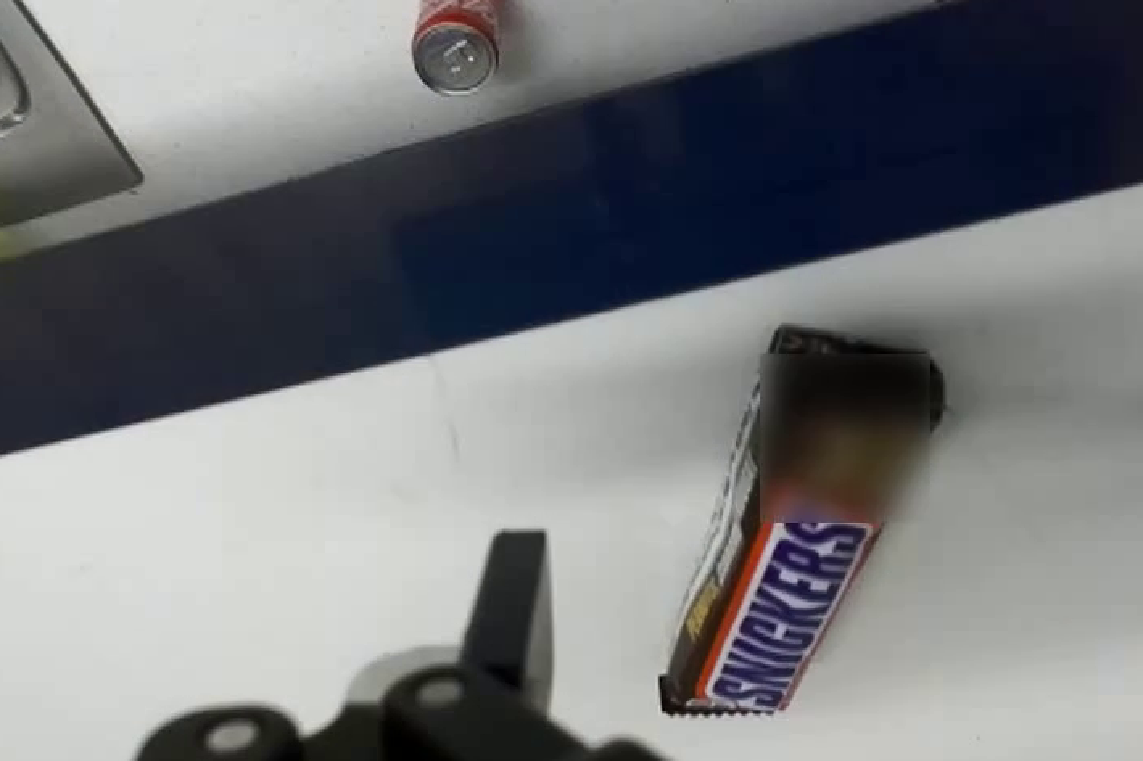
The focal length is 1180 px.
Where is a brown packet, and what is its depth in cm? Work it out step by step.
Pixel: (800, 547)
Edges: (716, 506), (868, 554)
Size in the image = √((868 − 716)² + (554 − 506)²) = 159 px
Real size ≈ 3.1 cm
Depth = focal length × real size / size in the image = 1180 × 3.1 / 159 = 23.0 cm
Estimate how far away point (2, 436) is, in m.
0.235
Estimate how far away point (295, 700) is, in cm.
29.0
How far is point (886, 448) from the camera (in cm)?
20.8
